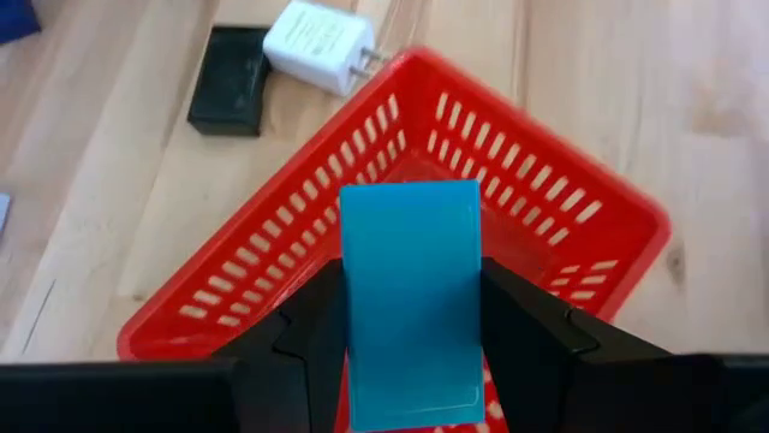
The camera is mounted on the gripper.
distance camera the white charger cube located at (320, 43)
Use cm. 19.9 cm
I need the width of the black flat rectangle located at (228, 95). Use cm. 3.6 cm
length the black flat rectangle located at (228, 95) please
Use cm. 6.2 cm
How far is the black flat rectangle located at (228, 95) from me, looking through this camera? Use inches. 7.9 in
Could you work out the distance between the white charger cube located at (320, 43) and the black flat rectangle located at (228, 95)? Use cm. 5.4 cm
